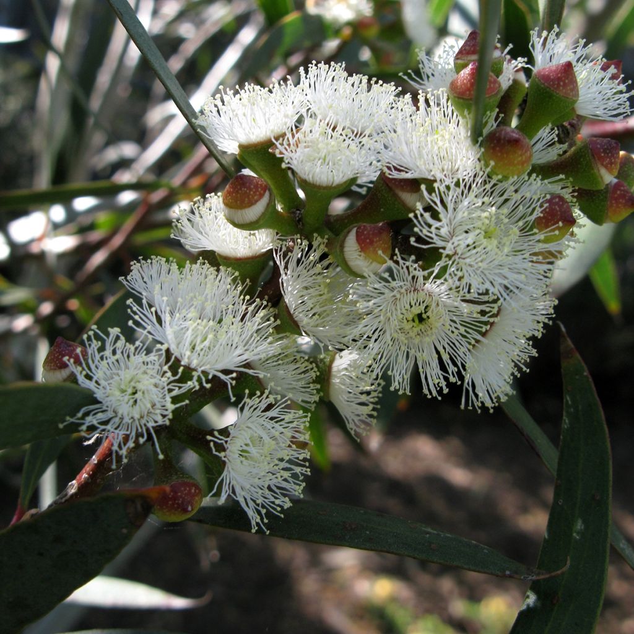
Judging from the image, how far is the white flower seen at (x=490, y=231) from the green bud cap seen at (x=549, y=97), in millimetres? Return JSON.
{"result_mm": 24}
How far does the long lance-shaped leaf seen at (x=371, y=535) lie from the point of view of this shot, in millimetres? Return JSON.
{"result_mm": 168}
The reddish bud cap seen at (x=469, y=83): less than 300mm from camera? Return JSON.
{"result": true}
I want to know how far the white flower seen at (x=490, y=231) is from the camera. (Unit: millimetres) Return JSON.
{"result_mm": 165}
Range to the flower bud seen at (x=586, y=163), in millimetres? Return JSON.
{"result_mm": 164}
please estimate depth for the spot at (x=585, y=85)
(Unit: millimetres) Return JSON.
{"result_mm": 177}
